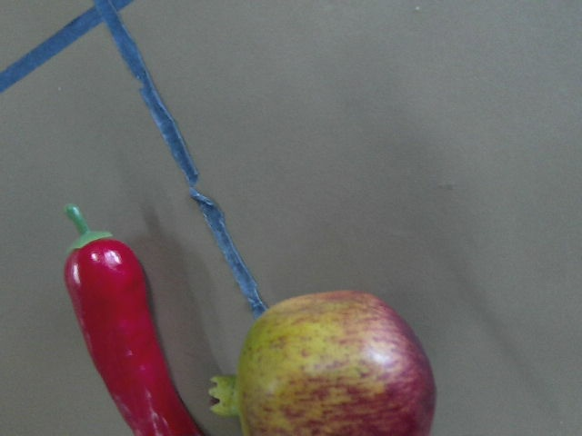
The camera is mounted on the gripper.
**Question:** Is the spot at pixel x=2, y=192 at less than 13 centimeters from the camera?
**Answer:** No.

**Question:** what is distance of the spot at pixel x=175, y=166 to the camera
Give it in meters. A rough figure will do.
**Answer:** 0.22 meters.

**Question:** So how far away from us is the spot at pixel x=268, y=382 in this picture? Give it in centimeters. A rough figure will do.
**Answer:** 14 centimeters.

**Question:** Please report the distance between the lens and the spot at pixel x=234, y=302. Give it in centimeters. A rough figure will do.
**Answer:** 22 centimeters.

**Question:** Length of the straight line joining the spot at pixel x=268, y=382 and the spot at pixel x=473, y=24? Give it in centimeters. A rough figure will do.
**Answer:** 18 centimeters.

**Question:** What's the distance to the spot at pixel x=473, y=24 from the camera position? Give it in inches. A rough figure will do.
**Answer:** 8 inches.

